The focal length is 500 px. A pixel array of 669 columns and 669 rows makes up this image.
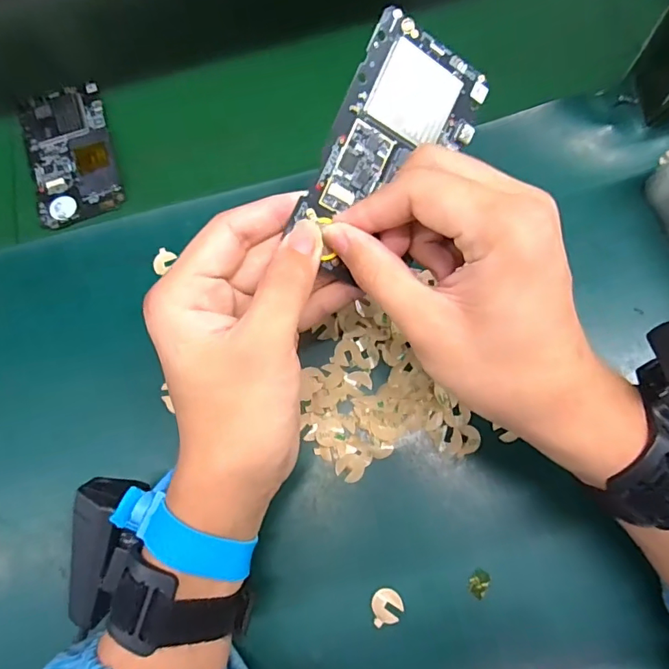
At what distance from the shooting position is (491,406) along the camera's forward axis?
0.711ft

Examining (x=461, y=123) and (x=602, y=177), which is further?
(x=602, y=177)

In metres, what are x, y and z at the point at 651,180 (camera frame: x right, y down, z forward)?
(0.212, -0.103, 0.332)

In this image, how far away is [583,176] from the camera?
1.134ft

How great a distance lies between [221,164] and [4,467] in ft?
0.856

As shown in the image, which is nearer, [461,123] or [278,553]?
[461,123]

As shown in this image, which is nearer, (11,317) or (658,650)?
(658,650)

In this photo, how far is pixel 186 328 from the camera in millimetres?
214

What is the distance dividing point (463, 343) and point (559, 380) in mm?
41

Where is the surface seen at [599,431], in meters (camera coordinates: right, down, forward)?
(0.111, 0.041, 0.209)

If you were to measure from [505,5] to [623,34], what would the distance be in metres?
0.112

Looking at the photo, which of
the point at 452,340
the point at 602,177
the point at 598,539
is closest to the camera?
the point at 452,340

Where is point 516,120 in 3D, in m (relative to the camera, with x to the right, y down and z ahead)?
(0.129, -0.151, 0.352)

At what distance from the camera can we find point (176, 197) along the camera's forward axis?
37.5cm

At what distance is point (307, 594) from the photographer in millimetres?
282

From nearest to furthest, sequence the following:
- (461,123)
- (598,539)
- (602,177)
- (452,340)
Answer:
1. (452,340)
2. (461,123)
3. (598,539)
4. (602,177)

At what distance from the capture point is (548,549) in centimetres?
28.1

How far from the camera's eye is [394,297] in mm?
219

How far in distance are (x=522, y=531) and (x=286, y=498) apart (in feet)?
0.454

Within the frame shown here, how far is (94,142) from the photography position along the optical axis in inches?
15.09

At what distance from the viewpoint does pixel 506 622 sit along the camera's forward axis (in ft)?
0.894

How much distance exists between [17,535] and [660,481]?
0.349 meters

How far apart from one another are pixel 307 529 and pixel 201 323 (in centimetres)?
14.8
